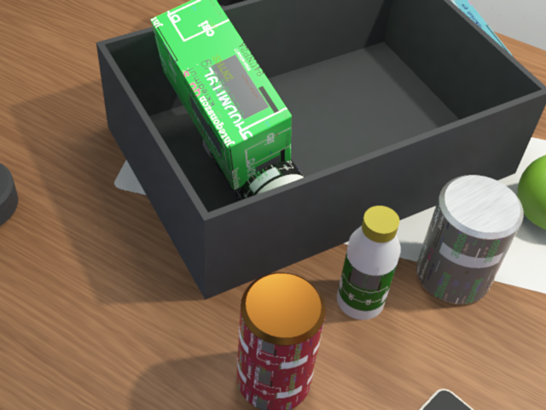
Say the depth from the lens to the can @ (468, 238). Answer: 67.7 centimeters.
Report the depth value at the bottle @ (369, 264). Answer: 67.2 centimeters.
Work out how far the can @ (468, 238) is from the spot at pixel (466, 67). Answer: 27.3 centimeters.
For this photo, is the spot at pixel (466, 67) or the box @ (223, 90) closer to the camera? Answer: The box @ (223, 90).
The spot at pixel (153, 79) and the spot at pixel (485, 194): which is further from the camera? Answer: The spot at pixel (153, 79).
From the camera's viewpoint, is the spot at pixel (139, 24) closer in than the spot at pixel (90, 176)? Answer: Nope.
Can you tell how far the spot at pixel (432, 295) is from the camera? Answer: 75.5 centimeters.
